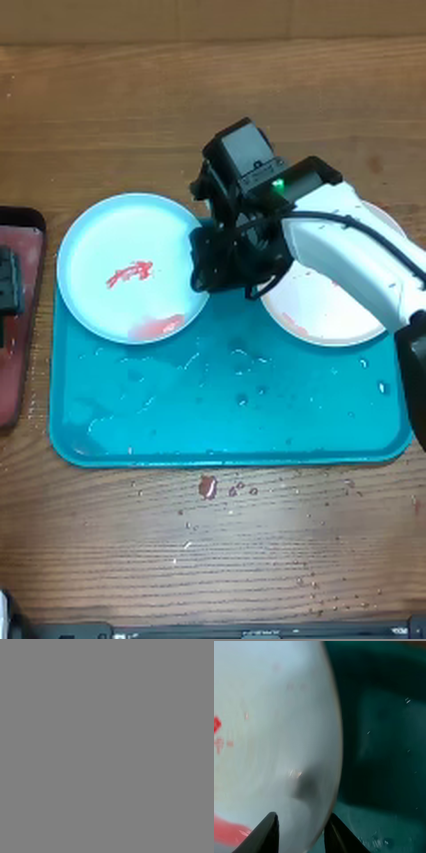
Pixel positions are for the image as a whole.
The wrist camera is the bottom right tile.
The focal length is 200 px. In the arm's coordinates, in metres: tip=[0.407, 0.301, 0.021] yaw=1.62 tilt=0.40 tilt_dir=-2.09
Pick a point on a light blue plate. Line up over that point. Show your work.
Light blue plate: at (230, 733)
Going straight down, the gripper lands at: (307, 812)
Offset right in the image ~ -0.048 m
Offset up in the image ~ 0.039 m
Image right, in the arm's axes = (cos(yaw), sin(yaw)) = (cos(1.62), sin(1.62)) = (-0.049, 0.999)
Image up, in the arm's axes = (-sin(yaw), cos(yaw)) = (-0.999, -0.049)
Move = offset right * image right + offset up * image up = -0.048 * (-0.049, 0.999) + 0.039 * (-0.999, -0.049) = (-0.037, -0.050) m
Target = tip + move = (0.407, 0.301) + (-0.037, -0.050) = (0.370, 0.251) m
Distance to move = sqrt((-0.037)**2 + (-0.050)**2) = 0.062 m
Lined up to begin with (within 0.02 m)? 0.062 >= 0.02, so no
